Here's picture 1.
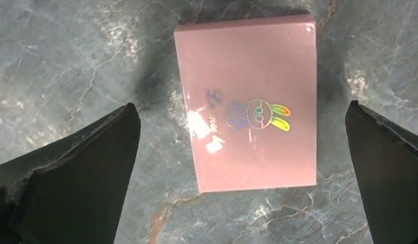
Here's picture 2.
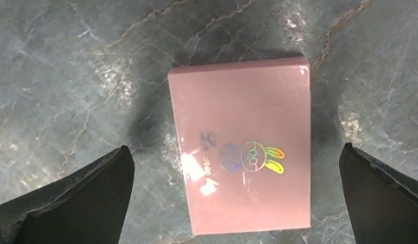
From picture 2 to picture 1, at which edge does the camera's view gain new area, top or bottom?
bottom
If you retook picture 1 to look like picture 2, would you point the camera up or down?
up
